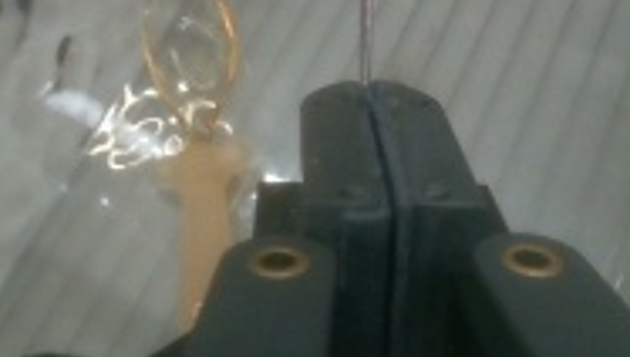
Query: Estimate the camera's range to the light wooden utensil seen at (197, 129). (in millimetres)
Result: 206 millimeters.
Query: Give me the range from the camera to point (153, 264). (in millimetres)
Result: 198 millimeters.
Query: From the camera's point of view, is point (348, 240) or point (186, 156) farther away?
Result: Point (186, 156).
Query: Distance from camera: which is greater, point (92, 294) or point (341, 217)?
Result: Point (92, 294).
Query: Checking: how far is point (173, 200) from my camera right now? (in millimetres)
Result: 203 millimeters.
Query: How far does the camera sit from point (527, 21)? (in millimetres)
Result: 210 millimeters.
